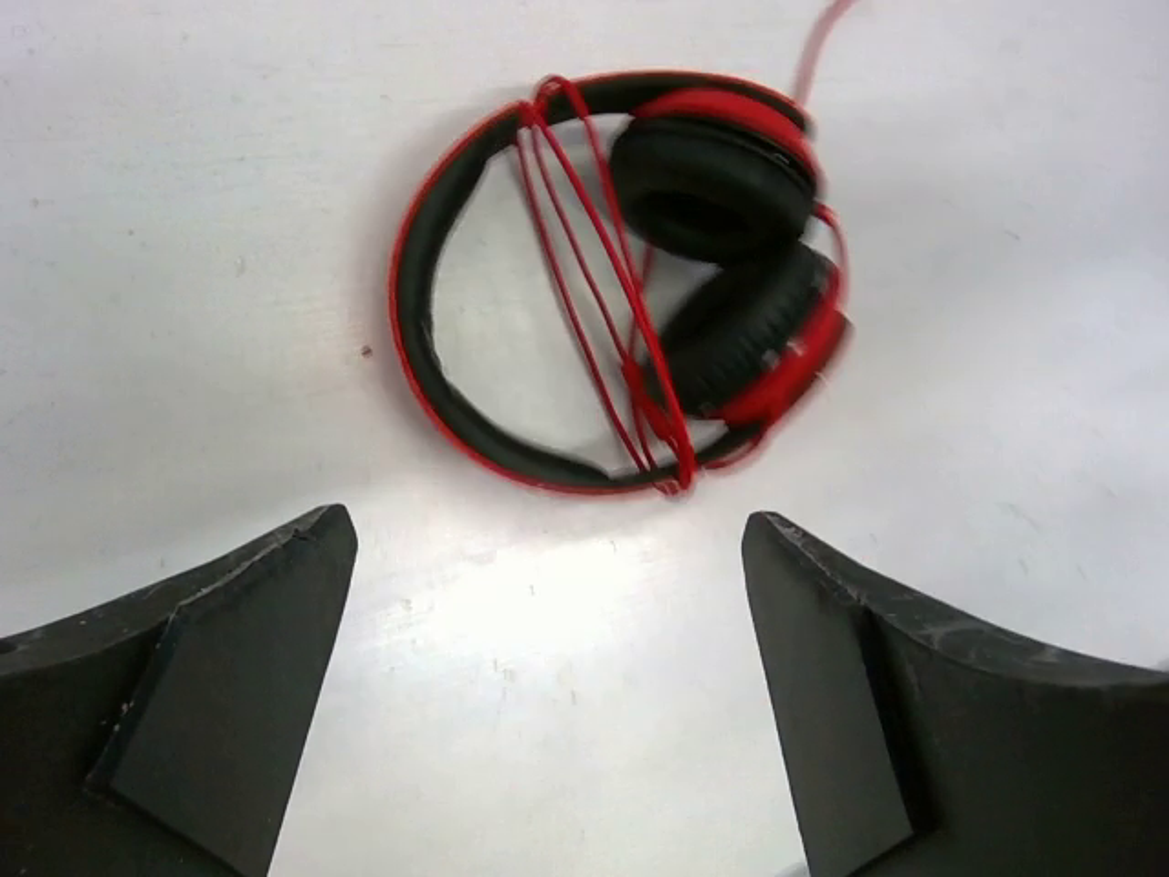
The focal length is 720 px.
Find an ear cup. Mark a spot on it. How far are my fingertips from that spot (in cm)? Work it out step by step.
Where the fingertips would meet: at (544, 526), depth ~ 14.9 cm
Ear cup: at (740, 318), depth ~ 27.0 cm
Forward = object depth - fingertip depth = 27.0 - 14.9 = 12.1 cm
Right of the fingertips ~ 6.9 cm
Down from the fingertips ~ -6.4 cm
Straight-line distance = sqrt(forward**2 + right**2 + down**2) = sqrt(12.1**2 + 6.9**2 + (-6.4)**2) = 15.3 cm
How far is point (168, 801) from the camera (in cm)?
8.5
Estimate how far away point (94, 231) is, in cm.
26.0
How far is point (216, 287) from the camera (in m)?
0.274
